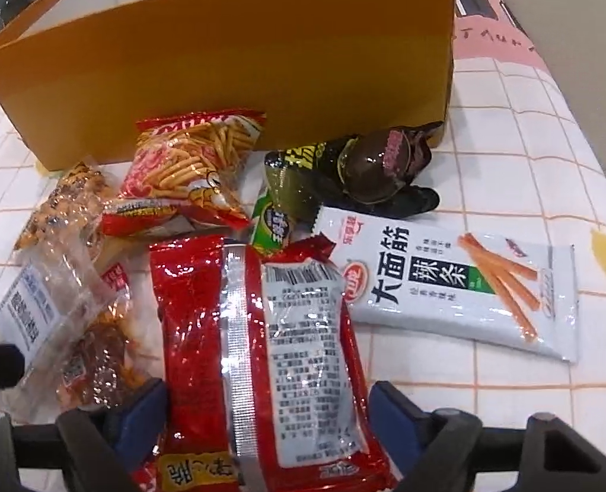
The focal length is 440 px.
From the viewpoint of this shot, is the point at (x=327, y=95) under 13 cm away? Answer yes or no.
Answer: no
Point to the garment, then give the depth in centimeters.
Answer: The camera can't see the garment from here.
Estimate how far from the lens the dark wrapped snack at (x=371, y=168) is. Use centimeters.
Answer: 22.2 cm
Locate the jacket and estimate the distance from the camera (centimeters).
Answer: I don't see any jacket in this image.
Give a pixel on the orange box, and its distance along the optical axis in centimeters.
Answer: (x=229, y=61), 22.4 cm
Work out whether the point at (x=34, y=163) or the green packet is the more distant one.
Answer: the point at (x=34, y=163)
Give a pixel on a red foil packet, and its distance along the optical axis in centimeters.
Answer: (x=264, y=358), 12.8 cm
